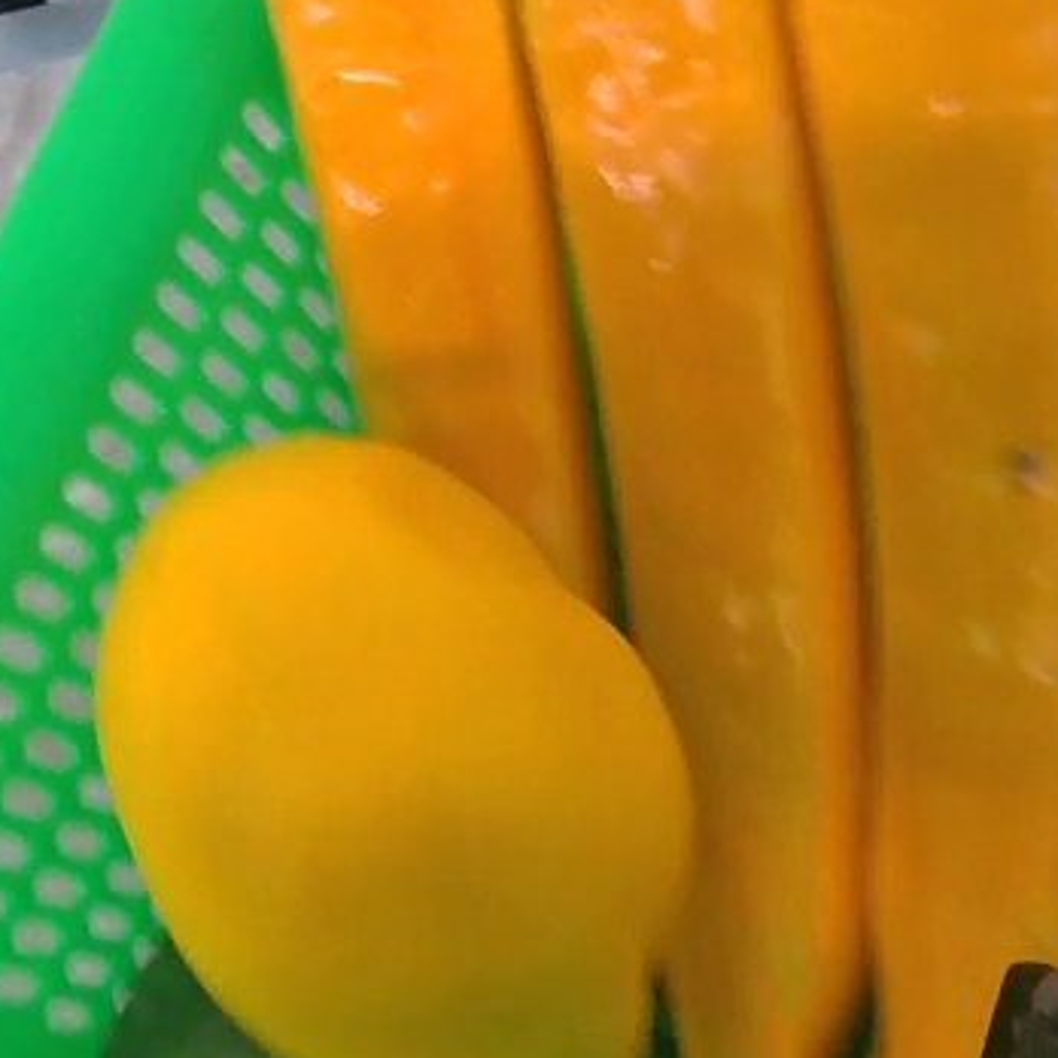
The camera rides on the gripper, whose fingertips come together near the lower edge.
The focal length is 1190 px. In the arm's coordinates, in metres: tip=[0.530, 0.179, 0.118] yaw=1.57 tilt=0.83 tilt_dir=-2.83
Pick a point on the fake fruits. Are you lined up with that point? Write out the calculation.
Fake fruits: pixel (387, 782)
Spot straight below the gripper: (536, 1029)
Gap right in the picture ≈ -0.011 m
Gap up in the picture ≈ 0.023 m
Picture right, in the arm's axes = (cos(yaw), sin(yaw)) = (cos(1.57), sin(1.57)) = (0.001, 1.000)
Picture up, in the arm's axes = (-sin(yaw), cos(yaw)) = (-1.000, 0.001)
Move = gap right · picture right + gap up · picture up = -0.011 · (0.001, 1.000) + 0.023 · (-1.000, 0.001) = (-0.023, -0.011) m
New position = tip + move = (0.530, 0.179) + (-0.023, -0.011) = (0.507, 0.168) m
Distance to move = √((-0.023)² + (-0.011)²) = 0.025 m
Lined up (within 0.02 m)? 0.025 ≥ 0.02, so no
